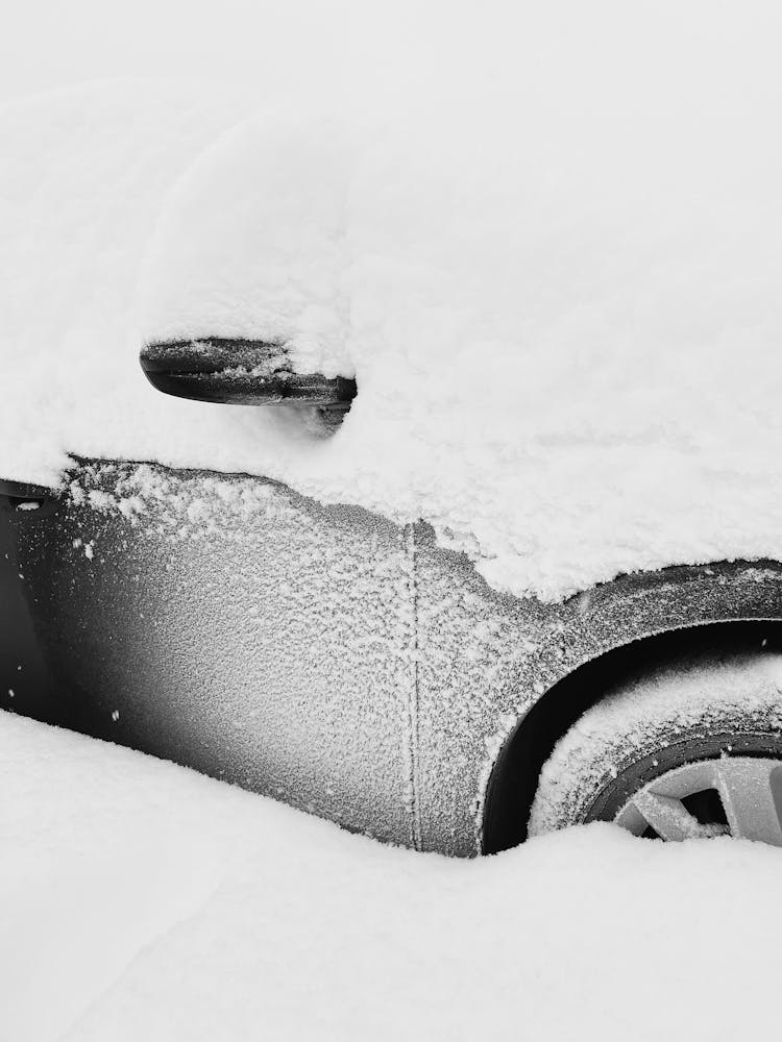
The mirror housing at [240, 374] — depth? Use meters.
1.126 meters
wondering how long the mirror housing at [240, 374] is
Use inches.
9.4 inches
